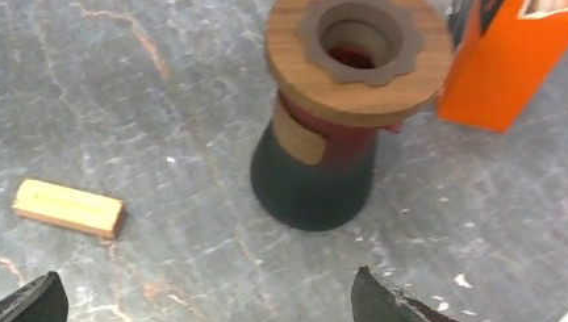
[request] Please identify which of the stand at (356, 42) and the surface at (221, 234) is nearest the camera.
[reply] stand at (356, 42)
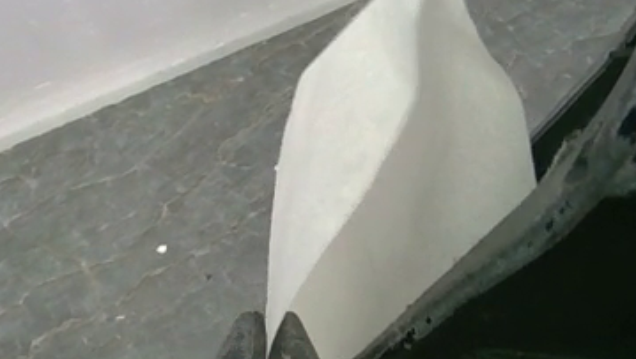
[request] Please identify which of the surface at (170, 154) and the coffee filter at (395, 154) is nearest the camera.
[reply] coffee filter at (395, 154)
